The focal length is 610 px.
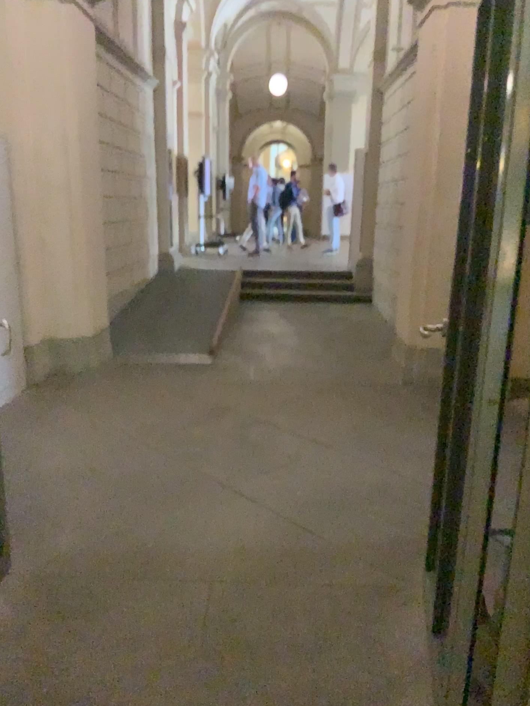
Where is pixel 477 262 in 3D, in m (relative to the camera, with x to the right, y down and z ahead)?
(0.52, -0.22, 1.49)

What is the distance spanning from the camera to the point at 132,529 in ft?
9.06

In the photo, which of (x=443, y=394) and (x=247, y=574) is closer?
(x=443, y=394)

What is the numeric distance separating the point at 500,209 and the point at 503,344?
0.30 m

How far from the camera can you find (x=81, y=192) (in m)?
4.98

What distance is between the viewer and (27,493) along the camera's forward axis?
306 cm

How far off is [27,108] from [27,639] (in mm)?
3744

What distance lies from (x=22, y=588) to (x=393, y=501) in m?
1.75

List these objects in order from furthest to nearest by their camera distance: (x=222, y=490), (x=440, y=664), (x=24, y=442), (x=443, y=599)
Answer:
(x=24, y=442), (x=222, y=490), (x=443, y=599), (x=440, y=664)

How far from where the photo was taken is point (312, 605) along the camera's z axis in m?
2.27

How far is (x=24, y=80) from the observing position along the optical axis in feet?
14.4

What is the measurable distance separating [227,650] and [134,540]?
2.60 feet

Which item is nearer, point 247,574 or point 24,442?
point 247,574

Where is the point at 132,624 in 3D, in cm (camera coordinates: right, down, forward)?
(-47, 96, 215)

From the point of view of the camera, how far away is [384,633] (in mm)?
2129

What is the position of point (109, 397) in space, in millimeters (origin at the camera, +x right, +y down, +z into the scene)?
(-1170, 336, 4561)

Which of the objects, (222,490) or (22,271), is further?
(22,271)

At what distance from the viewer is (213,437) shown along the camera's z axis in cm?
387

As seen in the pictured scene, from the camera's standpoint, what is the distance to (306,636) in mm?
2111

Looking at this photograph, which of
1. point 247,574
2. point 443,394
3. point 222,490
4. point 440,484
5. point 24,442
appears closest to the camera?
point 440,484

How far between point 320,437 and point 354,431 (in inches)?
10.0

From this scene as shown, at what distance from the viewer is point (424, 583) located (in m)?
2.37

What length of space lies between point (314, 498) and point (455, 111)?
127 inches
